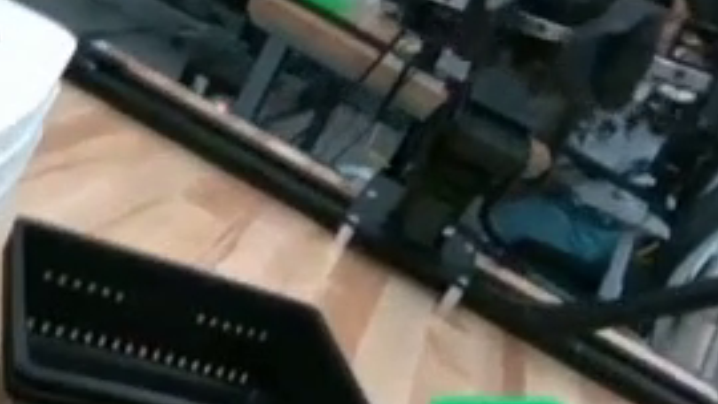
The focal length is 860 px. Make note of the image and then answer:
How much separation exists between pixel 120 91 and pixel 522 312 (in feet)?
1.316

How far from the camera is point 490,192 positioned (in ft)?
2.469

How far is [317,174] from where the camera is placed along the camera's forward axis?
0.824 metres

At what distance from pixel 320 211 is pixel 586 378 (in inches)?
10.42

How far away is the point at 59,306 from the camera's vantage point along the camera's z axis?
1.198 feet

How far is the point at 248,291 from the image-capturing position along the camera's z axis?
1.329 ft

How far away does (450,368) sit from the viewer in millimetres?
621

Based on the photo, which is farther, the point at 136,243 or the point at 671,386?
the point at 671,386

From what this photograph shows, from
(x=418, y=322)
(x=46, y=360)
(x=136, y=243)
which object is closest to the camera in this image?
(x=46, y=360)

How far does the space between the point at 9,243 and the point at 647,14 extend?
13.78 inches

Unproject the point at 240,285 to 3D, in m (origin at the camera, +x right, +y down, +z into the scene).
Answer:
(-0.057, 0.040, 0.404)

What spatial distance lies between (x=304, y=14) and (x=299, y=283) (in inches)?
55.42

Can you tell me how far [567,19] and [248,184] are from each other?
1.065 feet

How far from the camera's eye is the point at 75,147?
0.633 metres

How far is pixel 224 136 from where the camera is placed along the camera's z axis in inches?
31.37

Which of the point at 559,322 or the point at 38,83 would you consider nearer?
the point at 38,83

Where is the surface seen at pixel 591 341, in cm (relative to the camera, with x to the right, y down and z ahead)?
(20.1, 12.4, 78.1)

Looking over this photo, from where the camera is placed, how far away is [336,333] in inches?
22.63

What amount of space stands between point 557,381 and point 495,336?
2.37 inches

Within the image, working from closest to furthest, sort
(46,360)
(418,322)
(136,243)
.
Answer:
(46,360) < (136,243) < (418,322)

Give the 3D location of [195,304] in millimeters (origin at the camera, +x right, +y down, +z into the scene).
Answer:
(-77, 48, 396)

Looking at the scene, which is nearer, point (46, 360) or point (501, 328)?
point (46, 360)

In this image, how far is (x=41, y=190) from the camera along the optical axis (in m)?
0.540
